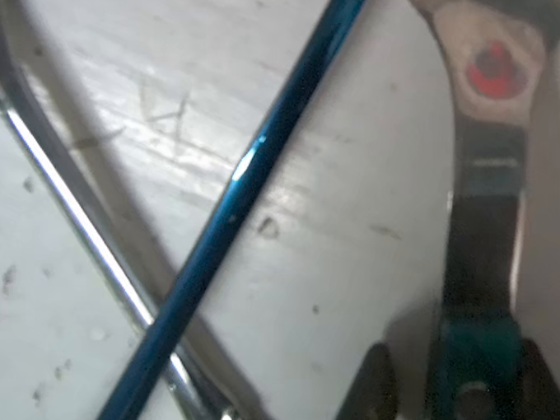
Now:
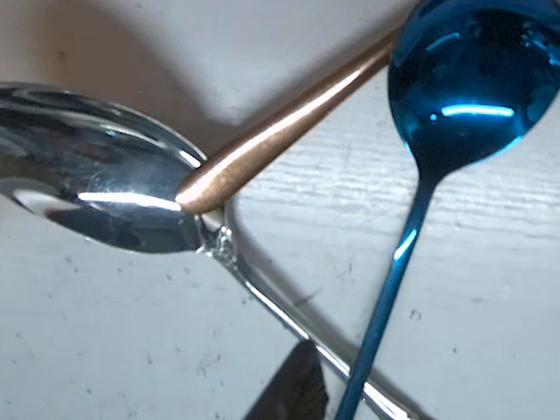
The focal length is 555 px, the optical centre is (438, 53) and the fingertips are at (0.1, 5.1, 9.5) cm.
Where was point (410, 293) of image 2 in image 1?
[274, 191]
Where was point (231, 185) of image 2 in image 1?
out of view
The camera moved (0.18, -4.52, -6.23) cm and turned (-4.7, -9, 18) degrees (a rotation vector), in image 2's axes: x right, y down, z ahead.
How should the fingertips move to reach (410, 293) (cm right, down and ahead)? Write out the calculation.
In image 1: (274, 191)
Lens distortion: small, but non-square pixels can throw off triangulation
Estimated depth ≈ 15.6 cm
Right of the camera ≈ -0.8 cm
Down from the camera ≈ 6.3 cm
From the fingertips = (right, down, depth) - fingertips = (-0.8, 6.3, 15.6) - (0.1, 5.1, 9.5) = (-0.9, 1.2, 6.1) cm
Would the fingertips close on that exact spot? no
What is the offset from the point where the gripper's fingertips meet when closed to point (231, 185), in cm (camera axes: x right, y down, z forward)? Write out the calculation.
In image 1: out of view, so can't triangulate
Estimated depth ≈ 13.8 cm
Right of the camera ≈ -5.2 cm
Down from the camera ≈ 3.1 cm
From the fingertips = (right, down, depth) - fingertips = (-5.2, 3.1, 13.8) - (0.1, 5.1, 9.5) = (-5.3, -2.0, 4.3) cm
Would the fingertips close on that exact spot? no
